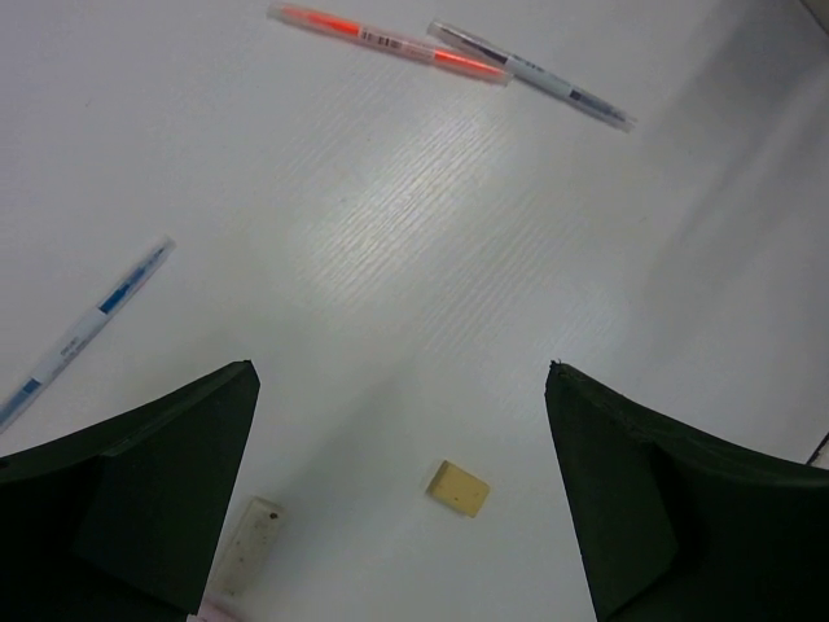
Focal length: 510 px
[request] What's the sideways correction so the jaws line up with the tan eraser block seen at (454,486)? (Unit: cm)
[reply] 2.9 to the right
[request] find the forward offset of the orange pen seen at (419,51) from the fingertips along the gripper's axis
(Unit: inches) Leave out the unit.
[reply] 9.6
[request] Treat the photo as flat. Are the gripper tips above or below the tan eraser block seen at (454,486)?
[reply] above
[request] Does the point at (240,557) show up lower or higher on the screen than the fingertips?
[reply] lower
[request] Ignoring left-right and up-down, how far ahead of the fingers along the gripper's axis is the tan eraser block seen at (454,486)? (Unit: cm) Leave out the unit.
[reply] 3.9
